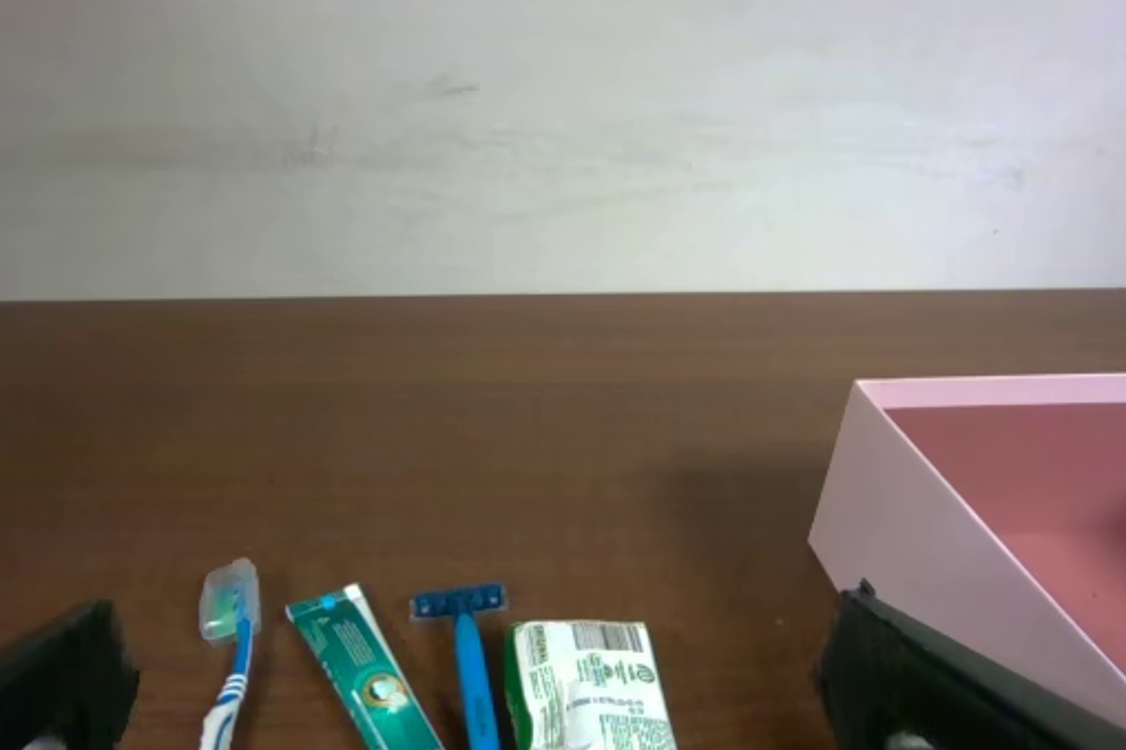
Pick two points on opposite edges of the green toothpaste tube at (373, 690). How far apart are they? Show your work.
Actual size ≈ 2.3 cm
Edges: (345, 705), (402, 675)
Apparent size = √((402 - 345)² + (705 - 675)²) = 64 px
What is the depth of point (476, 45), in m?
0.522
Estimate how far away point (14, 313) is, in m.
0.615
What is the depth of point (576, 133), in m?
0.551
